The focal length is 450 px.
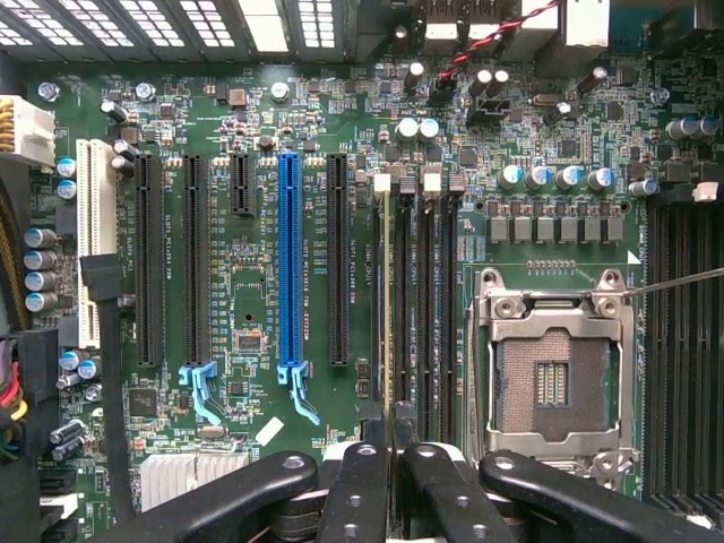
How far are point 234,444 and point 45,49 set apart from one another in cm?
18.5

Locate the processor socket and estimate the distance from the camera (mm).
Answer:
(558, 368), 198 mm

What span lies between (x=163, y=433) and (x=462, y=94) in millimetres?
202

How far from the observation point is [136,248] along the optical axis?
0.191 metres

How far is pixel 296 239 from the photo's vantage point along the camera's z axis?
0.192 meters

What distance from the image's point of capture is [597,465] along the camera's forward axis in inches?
7.73

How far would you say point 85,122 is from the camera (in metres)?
0.194

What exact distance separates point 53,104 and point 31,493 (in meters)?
0.161

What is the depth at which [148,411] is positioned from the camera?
0.644 feet

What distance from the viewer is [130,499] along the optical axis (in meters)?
0.195

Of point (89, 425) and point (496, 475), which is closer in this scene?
point (496, 475)

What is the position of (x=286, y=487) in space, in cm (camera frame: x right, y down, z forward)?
(-1.6, 4.4, 9.3)

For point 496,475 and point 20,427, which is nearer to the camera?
point 496,475

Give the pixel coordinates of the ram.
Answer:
[388,294]

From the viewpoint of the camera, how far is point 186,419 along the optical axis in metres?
0.197

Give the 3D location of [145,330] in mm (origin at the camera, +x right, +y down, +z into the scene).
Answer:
(-93, 23, 191)

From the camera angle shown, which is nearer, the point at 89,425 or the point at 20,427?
the point at 20,427

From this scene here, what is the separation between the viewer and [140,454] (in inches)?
7.75

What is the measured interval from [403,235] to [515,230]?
4.9 centimetres
